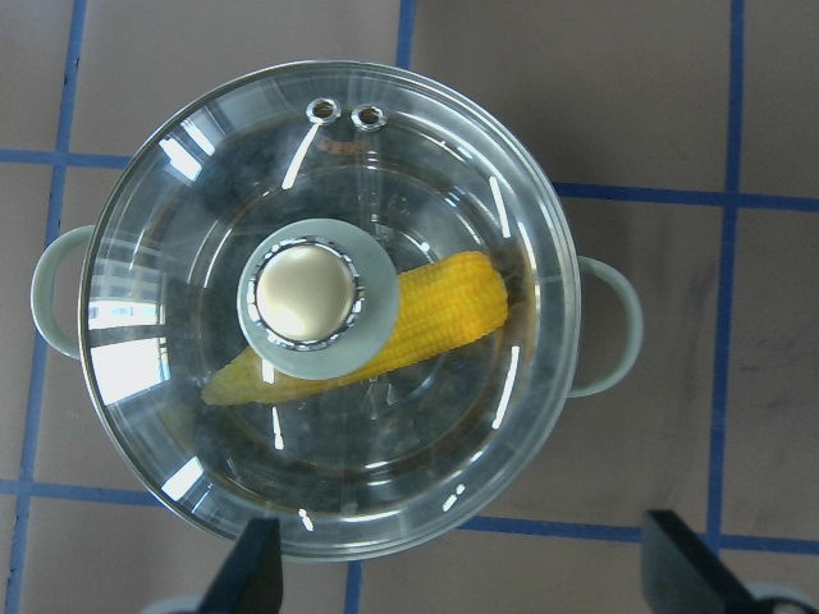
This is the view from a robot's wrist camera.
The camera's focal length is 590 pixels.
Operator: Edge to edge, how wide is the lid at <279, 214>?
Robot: approx. 23.9 cm
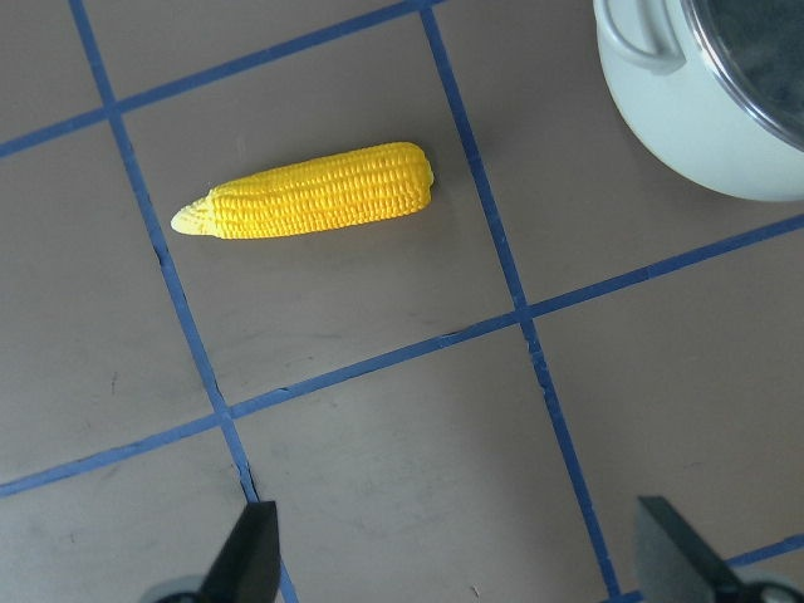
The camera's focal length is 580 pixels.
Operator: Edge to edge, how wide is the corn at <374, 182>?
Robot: approx. 4.5 cm
